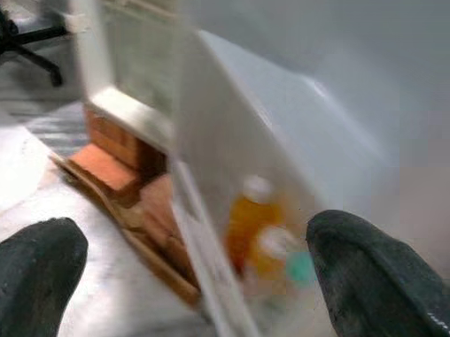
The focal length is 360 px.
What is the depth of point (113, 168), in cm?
105.9
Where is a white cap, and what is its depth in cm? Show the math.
Position in the image: (258, 187)
Opposite edges: (257, 176), (257, 202)
Size in the image = 202 - 176 = 26 px
True size: about 3.3 cm
Distance = focal length * true size / size in the image = 360 * 3.3 / 26 = 45.7 cm
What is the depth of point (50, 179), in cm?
111.9
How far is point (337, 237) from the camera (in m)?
0.084
